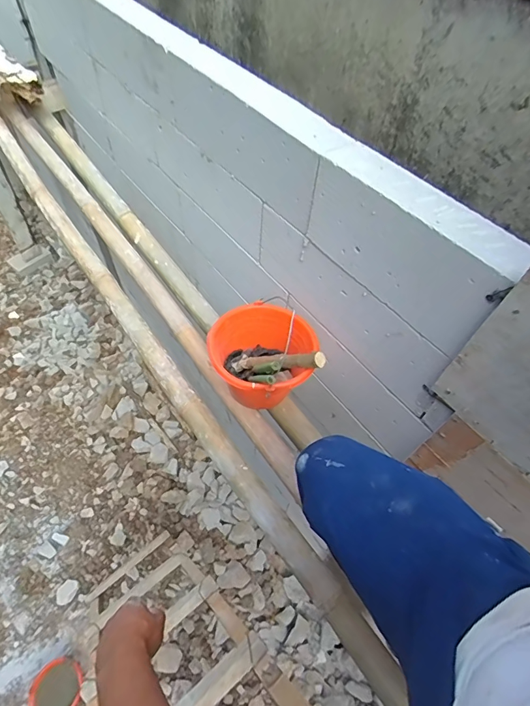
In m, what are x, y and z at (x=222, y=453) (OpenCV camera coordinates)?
(-0.097, 0.232, 0.941)

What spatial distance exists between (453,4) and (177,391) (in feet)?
3.10

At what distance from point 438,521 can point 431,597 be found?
0.296 feet

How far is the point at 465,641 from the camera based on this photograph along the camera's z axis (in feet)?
1.52

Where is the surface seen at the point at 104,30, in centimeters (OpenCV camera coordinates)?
(-49.8, -100.3, 127.2)

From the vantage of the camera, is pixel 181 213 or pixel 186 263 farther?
pixel 186 263

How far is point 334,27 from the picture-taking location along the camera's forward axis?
0.95 m

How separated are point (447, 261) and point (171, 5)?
1.49 m

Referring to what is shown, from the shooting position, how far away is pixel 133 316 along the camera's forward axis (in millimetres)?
1175

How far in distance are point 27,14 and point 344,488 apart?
2474 millimetres

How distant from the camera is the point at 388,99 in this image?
903 millimetres

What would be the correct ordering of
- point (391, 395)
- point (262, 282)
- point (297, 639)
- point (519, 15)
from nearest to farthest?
point (519, 15)
point (391, 395)
point (262, 282)
point (297, 639)

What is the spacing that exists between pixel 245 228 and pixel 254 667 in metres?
1.12

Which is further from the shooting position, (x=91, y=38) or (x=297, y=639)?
(x=297, y=639)

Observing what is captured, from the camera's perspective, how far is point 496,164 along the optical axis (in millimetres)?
774

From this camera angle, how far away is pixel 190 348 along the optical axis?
1.11m

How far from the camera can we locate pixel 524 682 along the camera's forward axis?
374 millimetres

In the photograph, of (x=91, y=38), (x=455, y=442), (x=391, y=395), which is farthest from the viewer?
(x=91, y=38)

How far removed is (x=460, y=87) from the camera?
2.518ft

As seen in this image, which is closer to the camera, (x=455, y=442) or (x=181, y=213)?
(x=455, y=442)

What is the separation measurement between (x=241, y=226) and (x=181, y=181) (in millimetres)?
337

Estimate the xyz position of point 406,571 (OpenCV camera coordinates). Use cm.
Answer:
(18.4, 28.2, 52.9)

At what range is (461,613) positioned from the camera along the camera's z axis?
48.2cm
